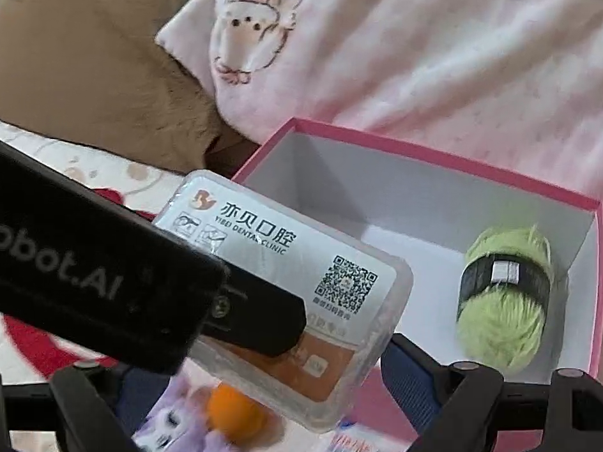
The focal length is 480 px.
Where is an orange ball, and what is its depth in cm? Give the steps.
Position in the image: (238, 415)
Opposite edges: (208, 398), (258, 432)
Apparent size = sqrt((258 - 208)**2 + (432 - 398)**2) = 60 px
True size ~ 4.4 cm
Distance from the camera = focal length * true size / apparent size = 480 * 4.4 / 60 = 35.2 cm
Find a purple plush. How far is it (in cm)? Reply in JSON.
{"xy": [174, 436], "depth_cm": 30.2}
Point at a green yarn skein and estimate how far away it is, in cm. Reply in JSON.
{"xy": [501, 323], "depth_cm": 31.1}
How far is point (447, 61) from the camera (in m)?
0.383
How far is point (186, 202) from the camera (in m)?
0.153
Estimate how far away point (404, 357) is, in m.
0.118
